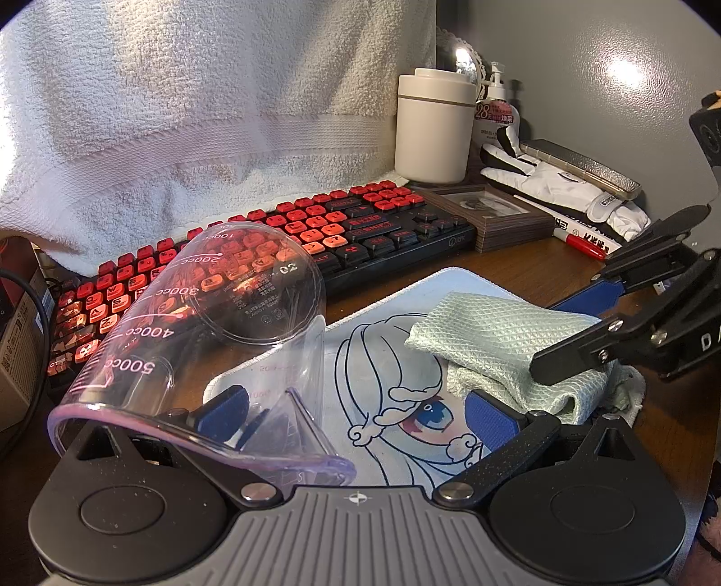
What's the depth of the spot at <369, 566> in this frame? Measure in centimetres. Roughly 4.2 cm
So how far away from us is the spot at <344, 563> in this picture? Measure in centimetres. Roughly 4.3 cm
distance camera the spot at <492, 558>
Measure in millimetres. Roughly 41 mm
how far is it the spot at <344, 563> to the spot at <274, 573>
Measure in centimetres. Roughly 1.2 cm
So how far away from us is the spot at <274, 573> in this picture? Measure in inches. Roughly 1.5 in
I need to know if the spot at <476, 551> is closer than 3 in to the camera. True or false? True
